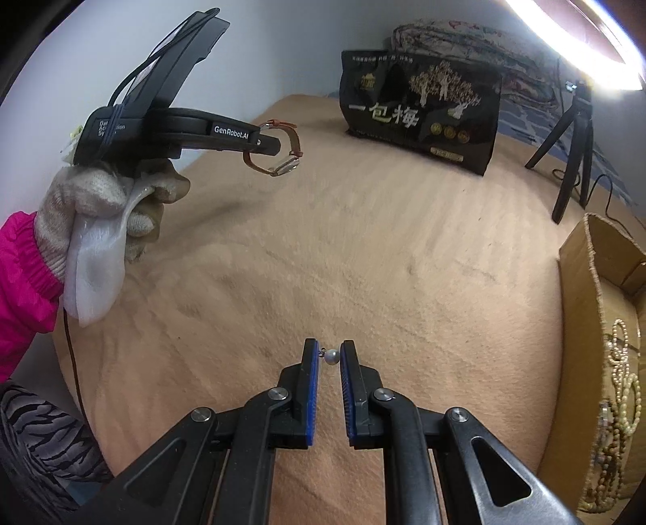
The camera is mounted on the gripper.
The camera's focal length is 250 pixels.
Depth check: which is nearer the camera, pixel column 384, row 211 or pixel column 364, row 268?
pixel column 364, row 268
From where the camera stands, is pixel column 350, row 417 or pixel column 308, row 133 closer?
pixel column 350, row 417
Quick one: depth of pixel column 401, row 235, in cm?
22 cm
